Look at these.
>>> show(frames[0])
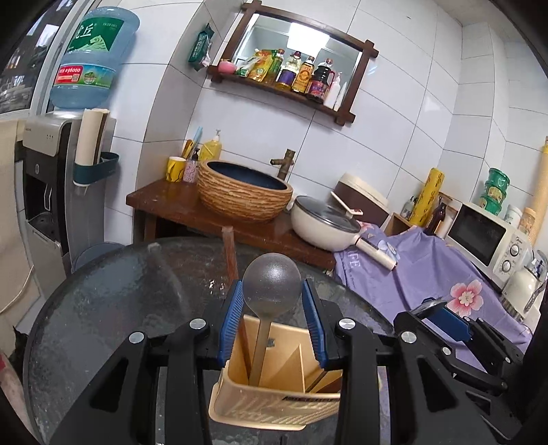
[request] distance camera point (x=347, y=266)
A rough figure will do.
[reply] Around 751 mm
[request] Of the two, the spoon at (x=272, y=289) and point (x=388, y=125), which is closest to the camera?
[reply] The spoon at (x=272, y=289)
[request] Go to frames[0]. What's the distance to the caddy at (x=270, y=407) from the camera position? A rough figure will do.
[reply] Around 135 mm
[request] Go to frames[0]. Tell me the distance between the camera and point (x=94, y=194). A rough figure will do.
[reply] Around 584 mm
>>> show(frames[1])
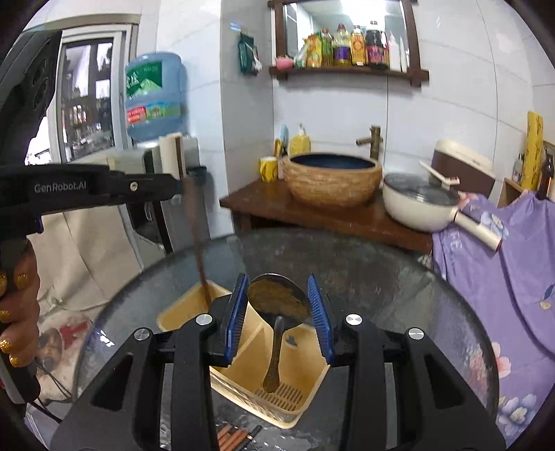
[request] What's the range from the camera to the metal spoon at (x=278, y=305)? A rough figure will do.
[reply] Around 123 mm
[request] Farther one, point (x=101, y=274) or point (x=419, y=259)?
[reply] Point (x=101, y=274)
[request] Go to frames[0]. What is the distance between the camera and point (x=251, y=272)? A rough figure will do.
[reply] Around 126 mm
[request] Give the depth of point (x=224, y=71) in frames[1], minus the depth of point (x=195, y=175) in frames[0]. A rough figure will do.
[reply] -234 mm
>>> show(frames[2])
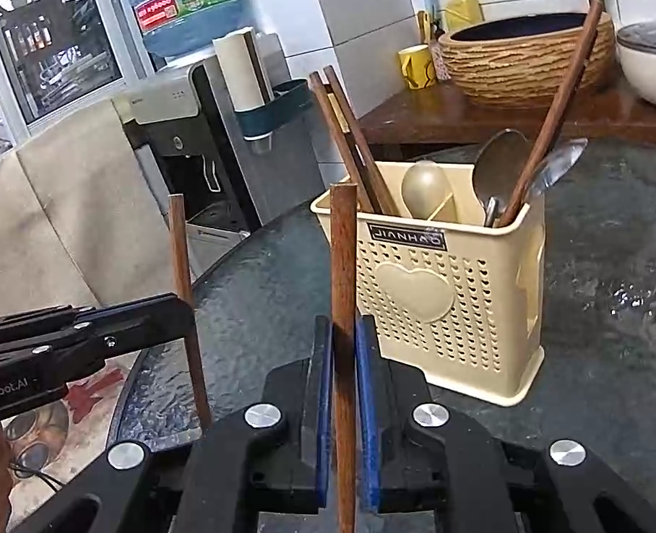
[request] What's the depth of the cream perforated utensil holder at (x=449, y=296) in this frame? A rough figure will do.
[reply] Around 263 mm
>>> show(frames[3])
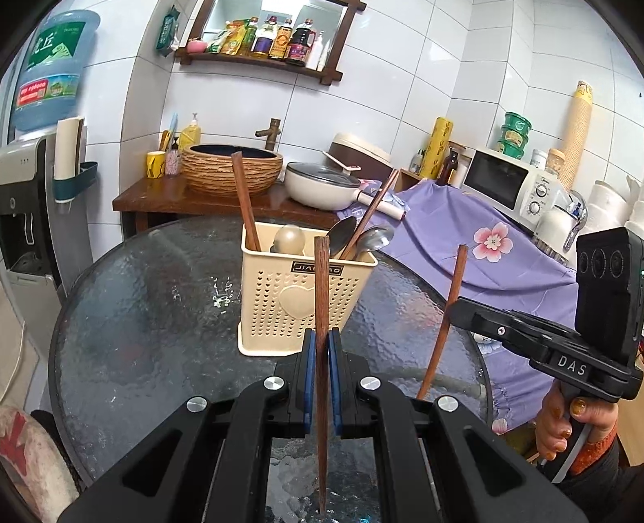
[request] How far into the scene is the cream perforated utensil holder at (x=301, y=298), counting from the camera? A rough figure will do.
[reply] Around 266 mm
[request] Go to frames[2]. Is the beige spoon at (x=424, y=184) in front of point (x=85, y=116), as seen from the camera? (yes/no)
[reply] Yes
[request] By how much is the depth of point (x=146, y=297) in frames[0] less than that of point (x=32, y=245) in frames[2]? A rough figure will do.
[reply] 621 mm
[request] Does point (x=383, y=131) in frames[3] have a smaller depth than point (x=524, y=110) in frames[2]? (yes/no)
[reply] No
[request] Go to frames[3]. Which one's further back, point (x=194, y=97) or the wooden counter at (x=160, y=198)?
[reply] Point (x=194, y=97)
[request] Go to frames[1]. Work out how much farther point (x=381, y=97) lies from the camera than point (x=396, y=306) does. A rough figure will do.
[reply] Around 428 mm
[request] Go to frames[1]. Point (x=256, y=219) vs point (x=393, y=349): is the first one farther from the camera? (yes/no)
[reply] Yes
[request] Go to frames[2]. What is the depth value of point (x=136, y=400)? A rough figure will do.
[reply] Around 425 mm
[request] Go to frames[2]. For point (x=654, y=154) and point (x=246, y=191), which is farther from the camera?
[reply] Point (x=246, y=191)
